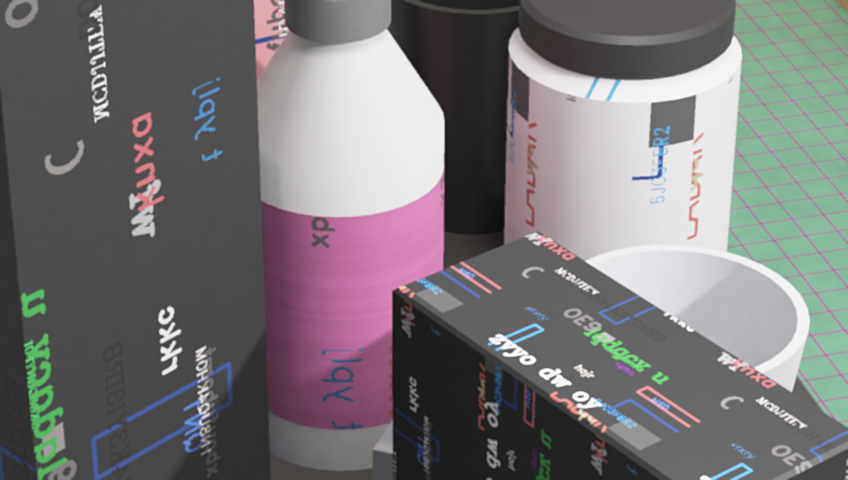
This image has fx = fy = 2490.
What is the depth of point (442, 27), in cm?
81.4
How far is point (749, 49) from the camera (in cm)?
273.2
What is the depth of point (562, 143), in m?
0.776
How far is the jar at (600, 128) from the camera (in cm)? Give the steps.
Actual size ≈ 7.2 cm
Edge pixels: (507, 126), (735, 132)
Apparent size = √((735 − 507)² + (132 − 126)²) = 228 px
Distance = focal length × actual size / apparent size = 2490 × 7.2 / 228 = 78.6 cm
